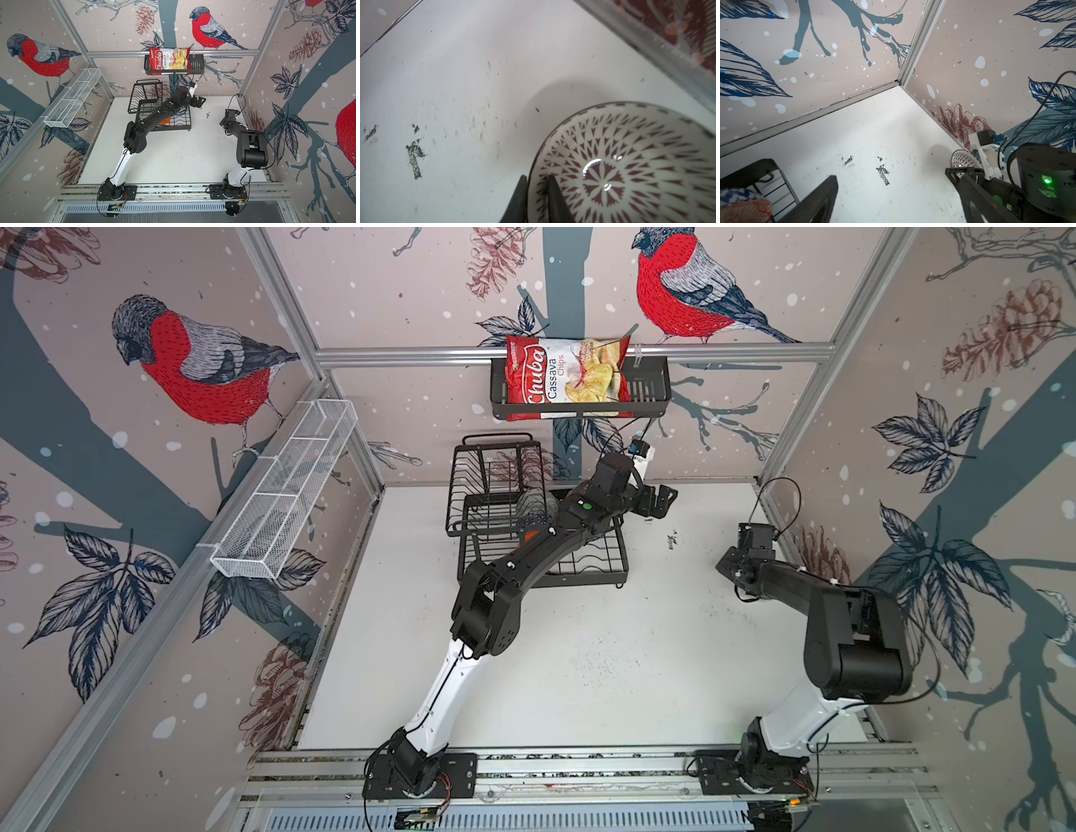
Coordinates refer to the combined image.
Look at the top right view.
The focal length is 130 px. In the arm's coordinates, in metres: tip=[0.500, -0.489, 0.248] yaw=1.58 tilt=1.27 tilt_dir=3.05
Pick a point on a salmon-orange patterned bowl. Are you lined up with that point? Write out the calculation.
Salmon-orange patterned bowl: at (748, 209)
Where the gripper would land if lowered vertically: (857, 221)
Offset right in the image ≈ -0.167 m
Offset up in the image ≈ 0.006 m
Image right, in the arm's axes = (cos(yaw), sin(yaw)) = (cos(1.58), sin(1.58)) = (-0.009, 1.000)
Image up, in the arm's axes = (-sin(yaw), cos(yaw)) = (-1.000, -0.009)
Move = offset right * image right + offset up * image up = -0.167 * (-0.009, 1.000) + 0.006 * (-1.000, -0.009) = (-0.004, -0.167) m
Goal = tip + move = (0.500, -0.489) + (-0.004, -0.167) = (0.496, -0.656) m
Length of the move = sqrt((-0.004)^2 + (-0.167)^2) = 0.167 m
Lined up (within 0.02 m)? 0.167 >= 0.02, so no
